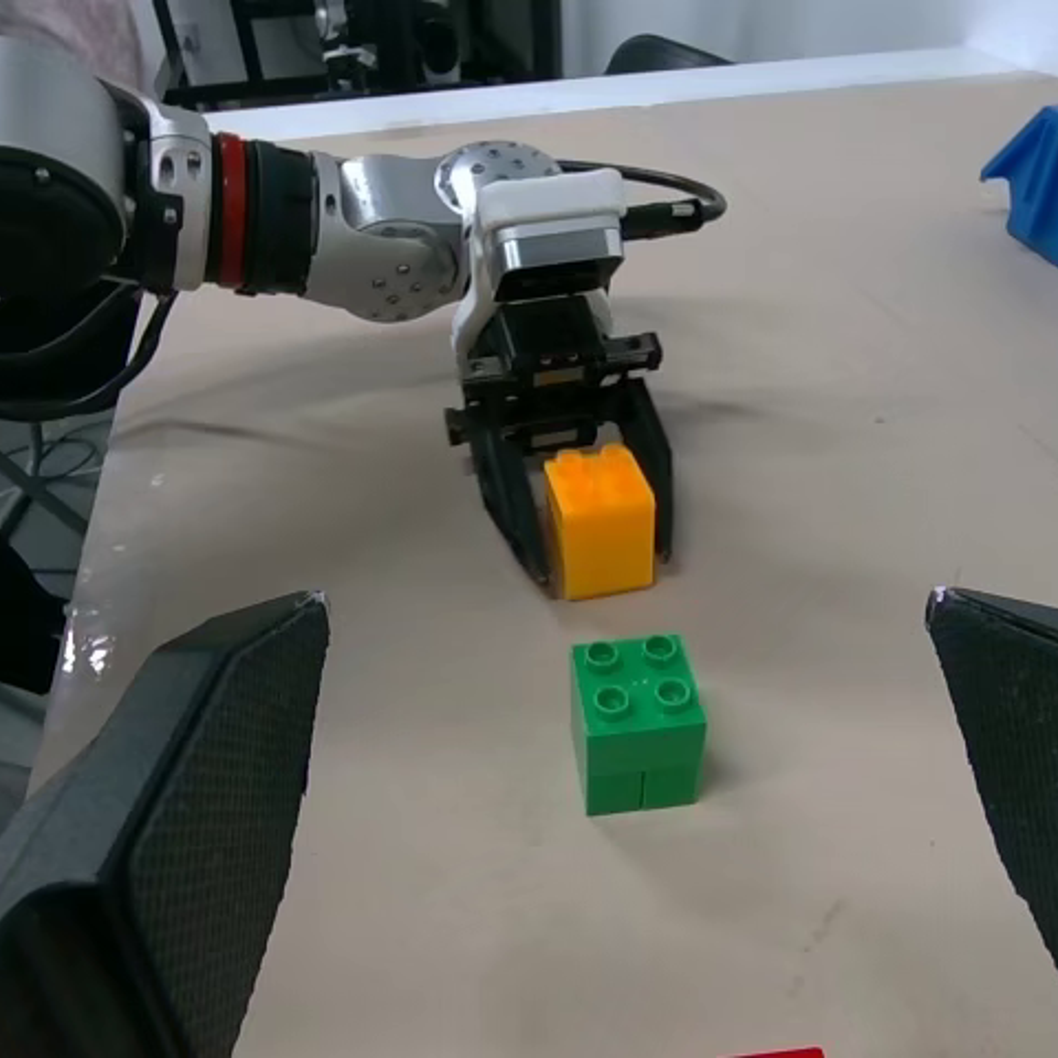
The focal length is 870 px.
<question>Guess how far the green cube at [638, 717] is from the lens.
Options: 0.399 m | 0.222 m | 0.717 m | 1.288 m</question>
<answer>0.222 m</answer>
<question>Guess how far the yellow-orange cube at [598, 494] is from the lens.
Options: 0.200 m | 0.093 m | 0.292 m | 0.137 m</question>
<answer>0.292 m</answer>
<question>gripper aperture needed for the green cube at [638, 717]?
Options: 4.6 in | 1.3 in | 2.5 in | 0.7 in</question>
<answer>1.3 in</answer>
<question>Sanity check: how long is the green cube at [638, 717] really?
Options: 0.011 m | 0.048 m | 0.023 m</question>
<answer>0.048 m</answer>
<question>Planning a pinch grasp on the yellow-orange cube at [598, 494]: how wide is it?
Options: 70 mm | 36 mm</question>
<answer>36 mm</answer>
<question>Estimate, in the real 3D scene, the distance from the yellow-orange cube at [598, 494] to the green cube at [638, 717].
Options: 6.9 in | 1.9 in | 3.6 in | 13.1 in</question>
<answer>3.6 in</answer>
